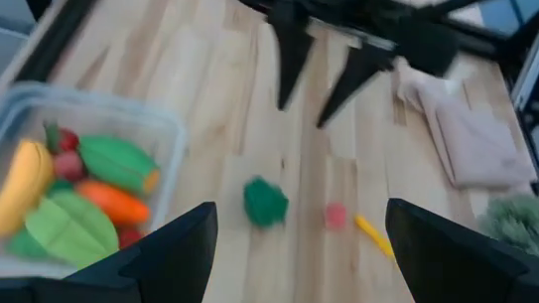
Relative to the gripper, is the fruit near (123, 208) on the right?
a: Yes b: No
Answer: b: No
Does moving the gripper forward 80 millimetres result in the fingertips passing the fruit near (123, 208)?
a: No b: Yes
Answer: a: No
